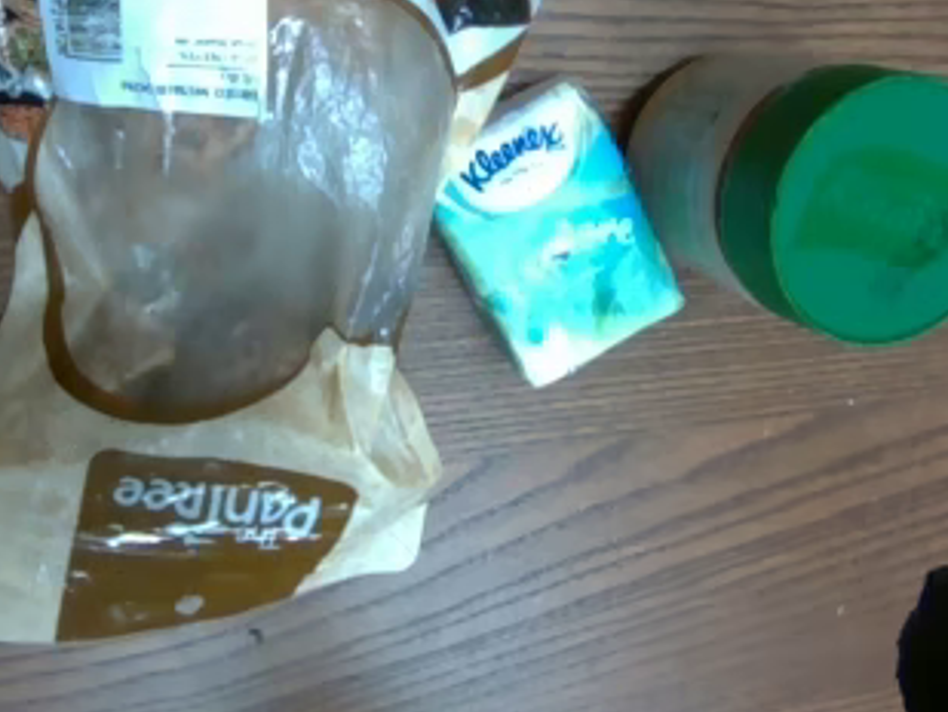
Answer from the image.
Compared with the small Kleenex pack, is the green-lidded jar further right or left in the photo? right
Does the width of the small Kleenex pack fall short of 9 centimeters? yes
